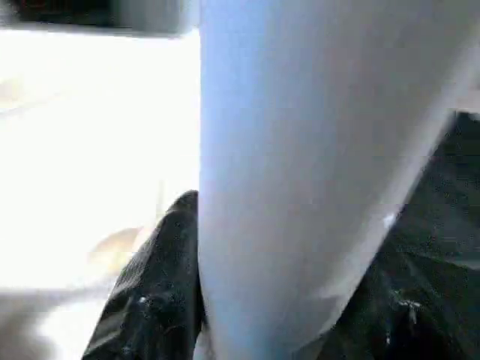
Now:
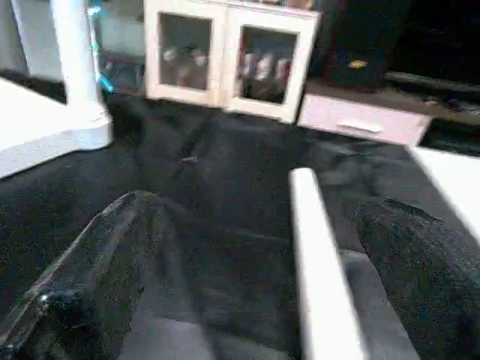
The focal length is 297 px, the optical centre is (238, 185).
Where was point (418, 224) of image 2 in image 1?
on the gripper
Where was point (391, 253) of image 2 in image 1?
on the gripper
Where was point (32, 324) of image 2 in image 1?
on the gripper
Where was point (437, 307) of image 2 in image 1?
on the gripper
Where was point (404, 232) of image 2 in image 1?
on the gripper
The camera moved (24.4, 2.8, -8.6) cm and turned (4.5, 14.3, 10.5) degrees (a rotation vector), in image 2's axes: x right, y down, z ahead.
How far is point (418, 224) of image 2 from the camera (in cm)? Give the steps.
Same point in image 1: it moves with the camera, so can't triangulate
Depth by eye ~ 8.3 cm
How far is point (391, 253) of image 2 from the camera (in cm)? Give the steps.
Same point in image 1: it moves with the camera, so can't triangulate
Depth by eye ~ 8.8 cm
